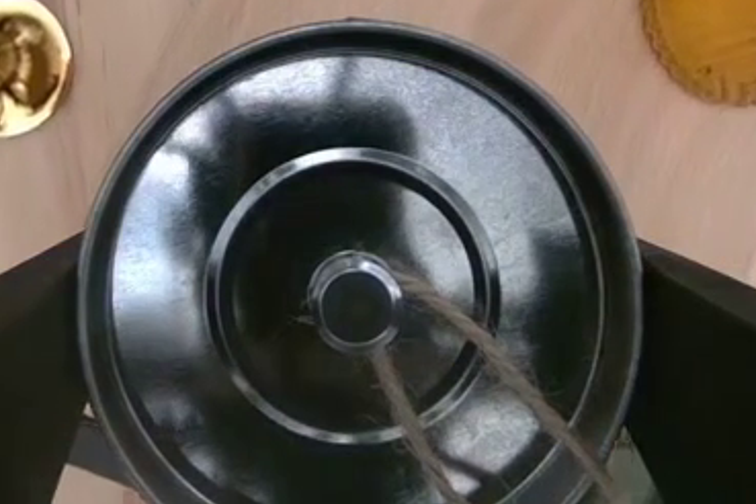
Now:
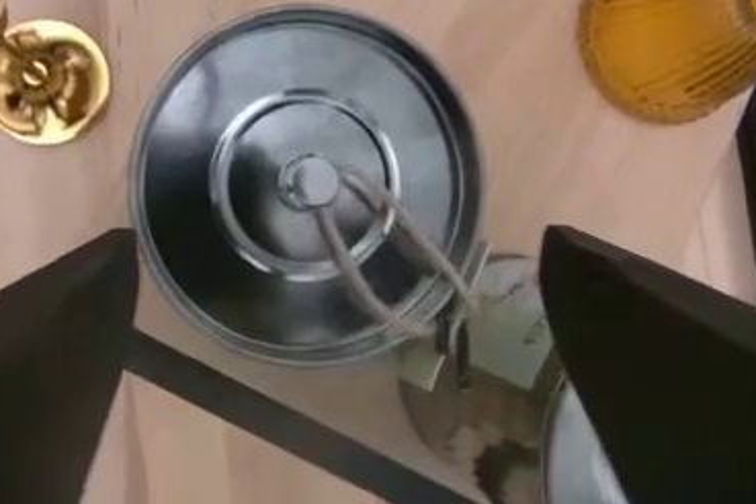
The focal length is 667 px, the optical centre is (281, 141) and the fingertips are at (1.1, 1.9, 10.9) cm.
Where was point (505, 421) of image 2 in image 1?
out of view
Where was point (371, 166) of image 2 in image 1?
[453, 269]
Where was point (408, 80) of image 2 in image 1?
[510, 126]
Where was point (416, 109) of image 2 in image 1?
[525, 171]
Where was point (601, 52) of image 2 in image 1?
[669, 15]
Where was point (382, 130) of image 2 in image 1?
[470, 208]
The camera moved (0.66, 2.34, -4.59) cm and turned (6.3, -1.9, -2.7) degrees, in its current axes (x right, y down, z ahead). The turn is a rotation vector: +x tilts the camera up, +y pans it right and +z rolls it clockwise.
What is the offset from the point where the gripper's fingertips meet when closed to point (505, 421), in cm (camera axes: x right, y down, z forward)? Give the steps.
In image 1: out of view, so can't triangulate
Depth by eye: about 15.8 cm
Right of the camera = (x - centre x) * depth / focal length = (505 - 281) * 15.8 / 667 = 5.3 cm
Down from the camera = (y - centre y) * depth / focal length = (421 - 141) * 15.8 / 667 = 6.6 cm
Offset = (right, down, depth) - fingertips = (5.3, 6.6, 15.8) - (1.1, 1.9, 10.9) = (4.2, 4.7, 4.9) cm
Is that point where the fingertips would close? no
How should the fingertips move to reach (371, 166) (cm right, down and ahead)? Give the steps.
In image 1: (453, 269)
Lens distortion: small
Without the rotation = (453, 269) rotated by (-6.3, 1.9, 2.7) degrees = (474, 357)
Parallax in y = 357 - 166 = 191 px
Pixels from centre = 357 - 141 = 216 px
Depth = (focal length * move down - pixels from centre * move ahead) / parallax = (667 * 2.34 - 216 * (-4.59)) / 191 = (1560.78 - (-991.44)) / 191 = 2552.22 / 191 = 13.4 cm
Right of the camera = (x - centre x) * depth / focal length = (371 - 281) * 13.4 / 667 = 1.8 cm
Down from the camera = (y - centre y) * depth / focal length = (166 - 141) * 13.4 / 667 = 0.5 cm
Offset = (right, down, depth) - fingertips = (1.8, 0.5, 13.4) - (1.1, 1.9, 10.9) = (0.7, -1.4, 2.5) cm
Is that point where the fingertips would close? no
